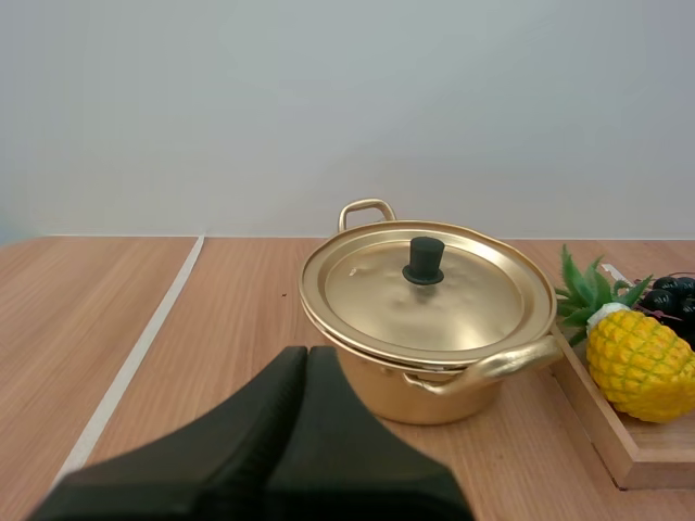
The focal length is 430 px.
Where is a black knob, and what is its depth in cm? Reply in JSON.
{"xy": [424, 262], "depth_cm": 27.5}
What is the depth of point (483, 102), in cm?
42.6
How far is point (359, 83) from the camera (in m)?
0.413
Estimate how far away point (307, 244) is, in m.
0.485
